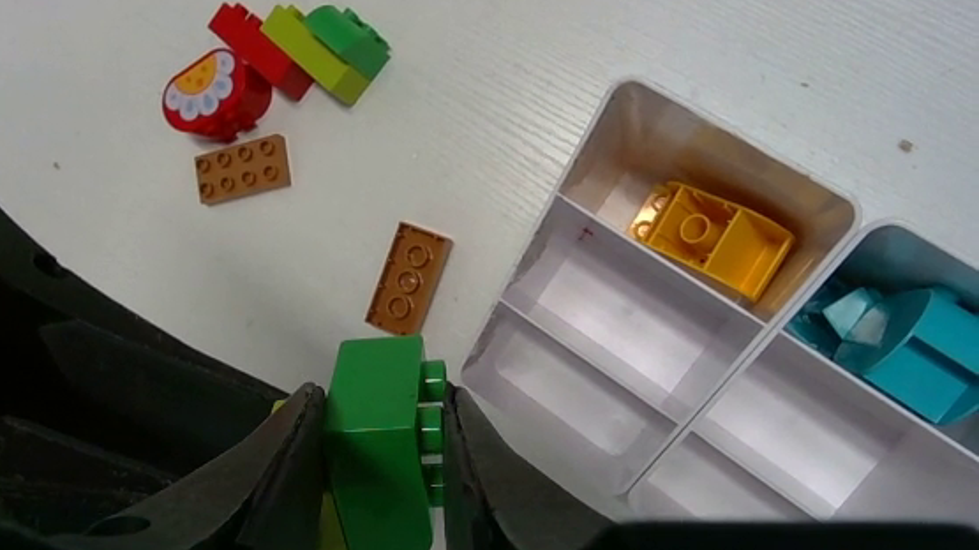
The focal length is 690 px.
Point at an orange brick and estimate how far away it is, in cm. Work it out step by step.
Location: (417, 261)
Opposite edges: (383, 272), (433, 290)
Size in pixels = sqrt((433 - 383)^2 + (290 - 272)^2) = 53 px
True size ≈ 3.2 cm
Distance = focal length * true size / size in pixels = 690 * 3.2 / 53 = 41.7 cm
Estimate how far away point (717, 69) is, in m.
0.36
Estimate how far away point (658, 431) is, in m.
0.34
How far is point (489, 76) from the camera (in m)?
0.40
